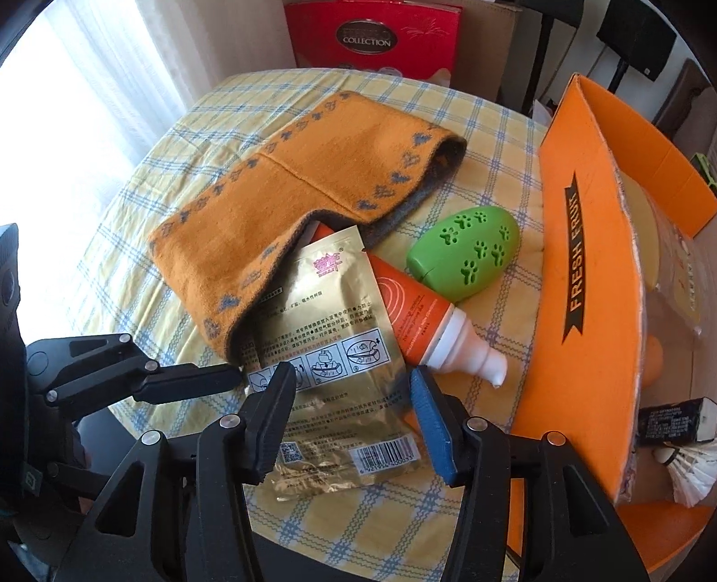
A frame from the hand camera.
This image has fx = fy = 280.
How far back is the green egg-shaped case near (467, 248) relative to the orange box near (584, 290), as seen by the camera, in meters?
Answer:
0.042
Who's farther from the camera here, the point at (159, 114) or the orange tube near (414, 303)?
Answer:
point at (159, 114)
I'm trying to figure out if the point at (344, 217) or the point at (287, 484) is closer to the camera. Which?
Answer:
point at (287, 484)
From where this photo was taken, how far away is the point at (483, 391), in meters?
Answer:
0.131
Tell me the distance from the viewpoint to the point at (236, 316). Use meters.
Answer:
0.119
